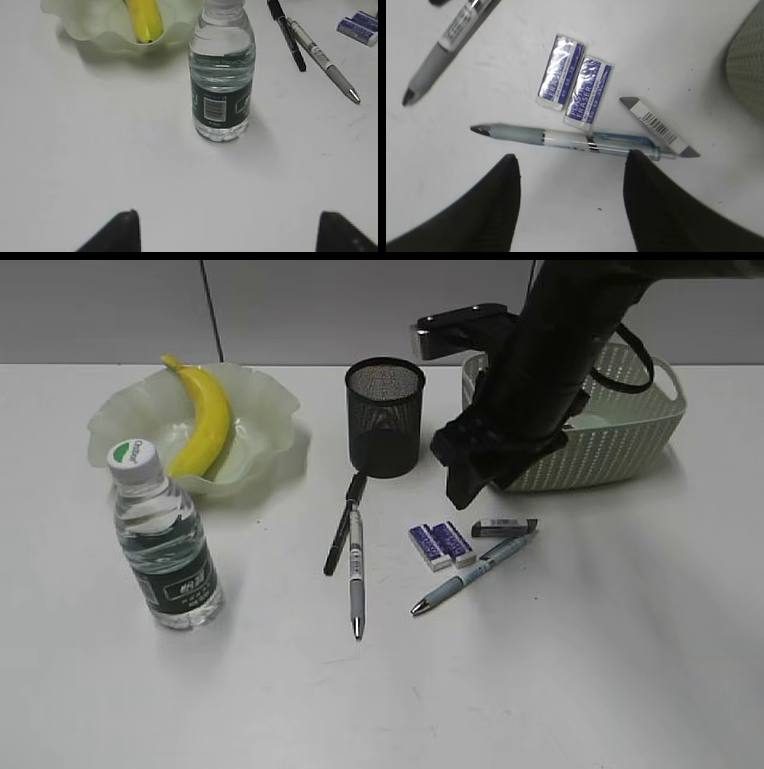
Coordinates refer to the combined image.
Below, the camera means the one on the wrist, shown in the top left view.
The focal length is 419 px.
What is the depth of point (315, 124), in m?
0.440
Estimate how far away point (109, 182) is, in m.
0.395
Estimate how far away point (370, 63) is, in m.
0.497
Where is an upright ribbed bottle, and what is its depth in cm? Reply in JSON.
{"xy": [220, 67], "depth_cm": 34.7}
